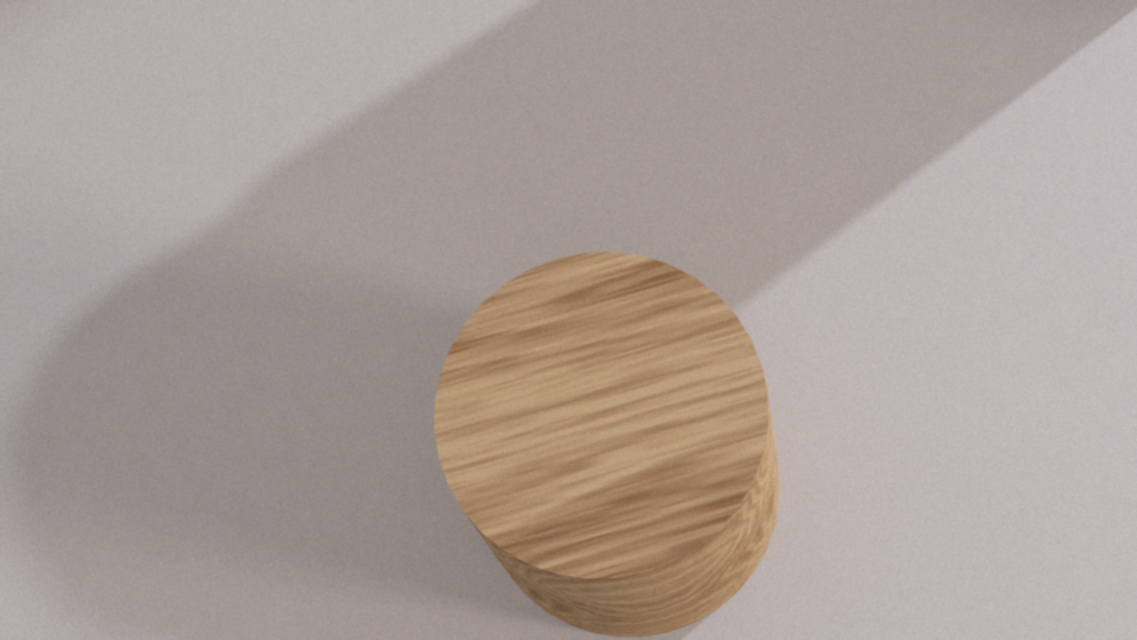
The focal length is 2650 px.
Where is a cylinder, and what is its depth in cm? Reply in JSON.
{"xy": [612, 442], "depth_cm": 39.7}
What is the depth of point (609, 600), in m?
0.41
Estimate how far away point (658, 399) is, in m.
0.40
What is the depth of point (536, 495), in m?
0.40
